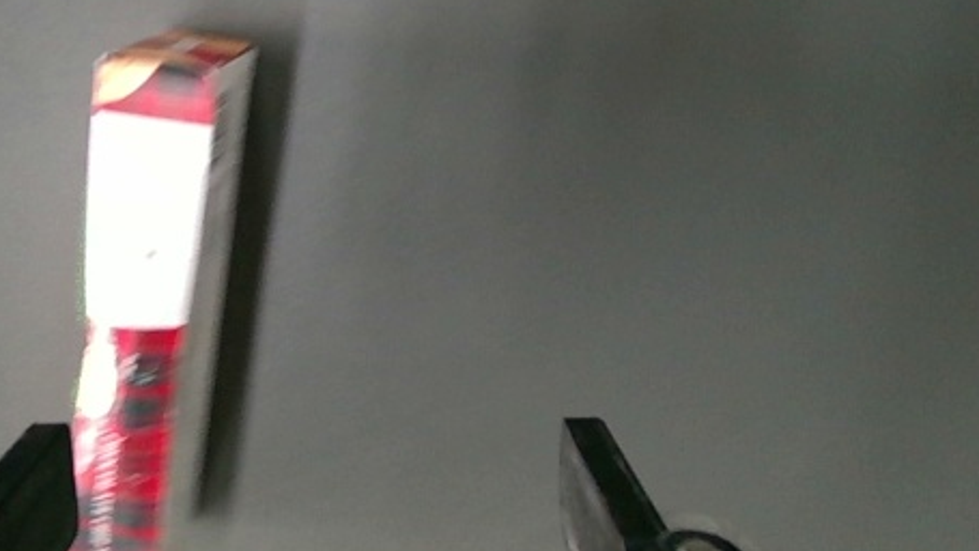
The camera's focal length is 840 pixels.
<question>How big is the gap between the gripper tips and the red cookie box near (160, 317)?</question>
<answer>About 166mm.</answer>
